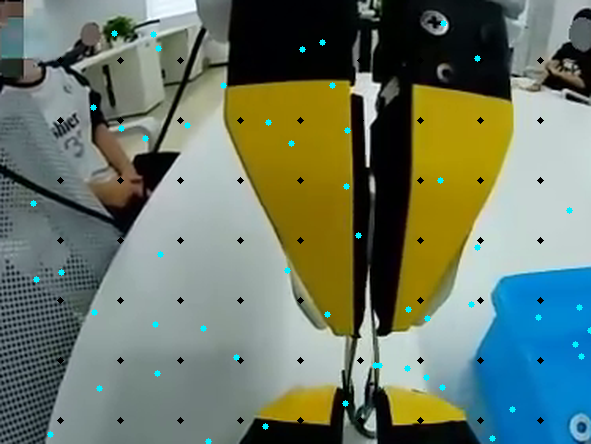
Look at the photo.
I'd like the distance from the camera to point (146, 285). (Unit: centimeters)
20.6 cm.
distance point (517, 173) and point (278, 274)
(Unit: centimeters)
26.4 cm.
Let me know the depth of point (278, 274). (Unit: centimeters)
20.6 cm.
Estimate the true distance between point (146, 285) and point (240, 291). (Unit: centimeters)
6.9 cm.
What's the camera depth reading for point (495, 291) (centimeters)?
11.7 cm.
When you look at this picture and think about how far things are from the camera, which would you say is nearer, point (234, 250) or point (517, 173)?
Point (234, 250).
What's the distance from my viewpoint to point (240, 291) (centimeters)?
19.7 cm.
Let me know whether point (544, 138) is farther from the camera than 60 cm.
No.
